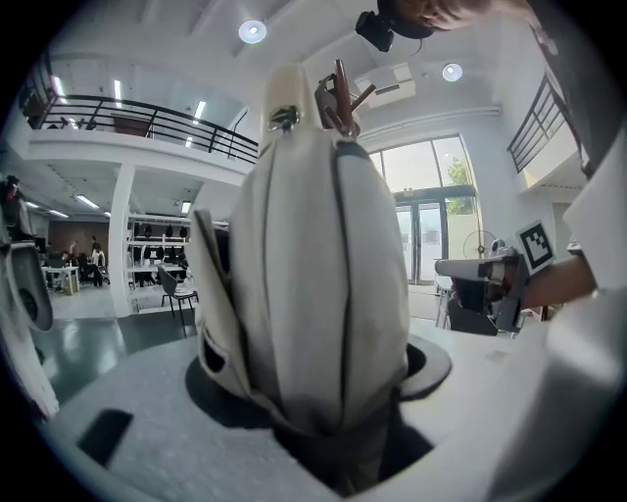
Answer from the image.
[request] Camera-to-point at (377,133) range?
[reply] 370 cm
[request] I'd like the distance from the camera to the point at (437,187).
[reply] 328 cm
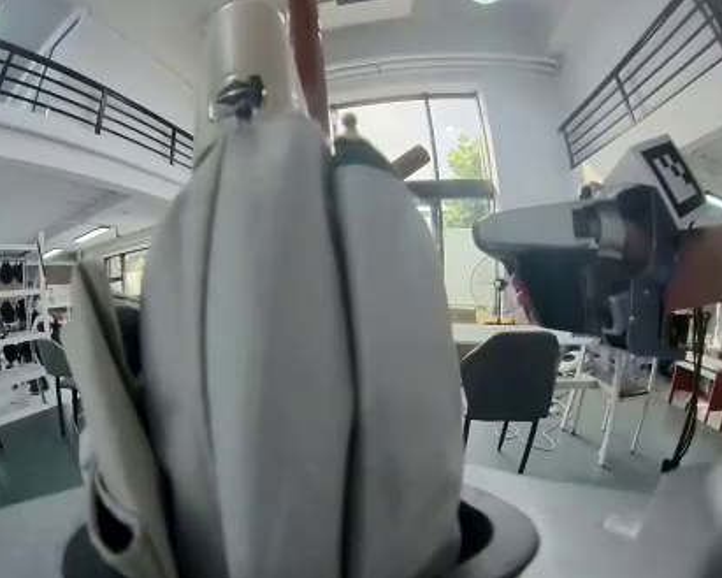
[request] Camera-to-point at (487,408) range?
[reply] 108 cm
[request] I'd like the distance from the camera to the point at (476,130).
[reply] 442 cm
